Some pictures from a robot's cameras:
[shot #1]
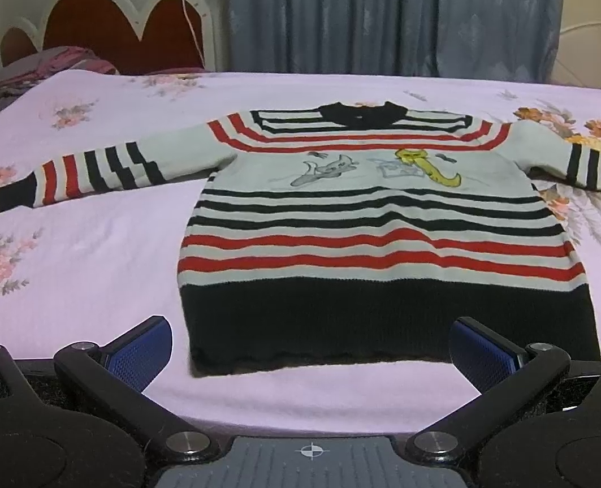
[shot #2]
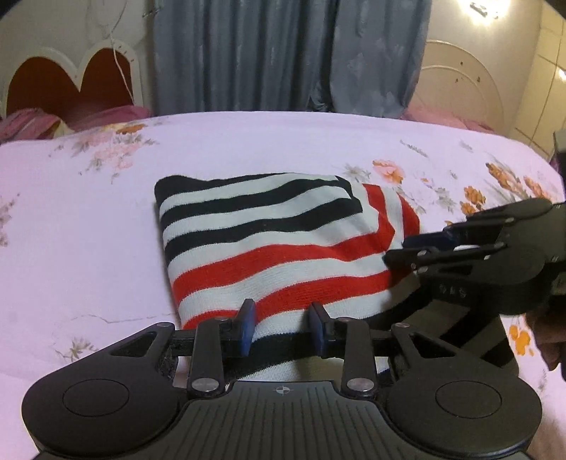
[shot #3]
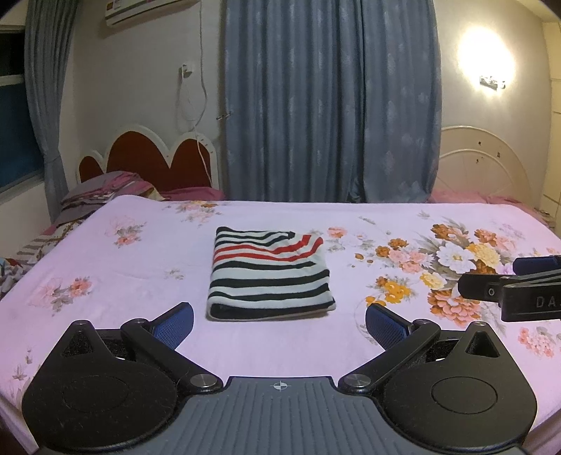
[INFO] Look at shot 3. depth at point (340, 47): 140.2 centimetres
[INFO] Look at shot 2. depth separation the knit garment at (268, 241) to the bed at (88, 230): 3.8 centimetres
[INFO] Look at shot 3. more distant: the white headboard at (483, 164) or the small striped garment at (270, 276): the white headboard
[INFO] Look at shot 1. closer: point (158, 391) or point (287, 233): point (158, 391)
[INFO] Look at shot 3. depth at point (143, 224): 73.4 centimetres
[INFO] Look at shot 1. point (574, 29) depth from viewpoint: 158.4 centimetres
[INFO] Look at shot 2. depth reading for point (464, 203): 34.3 centimetres
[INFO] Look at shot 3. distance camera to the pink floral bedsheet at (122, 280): 49.8 centimetres
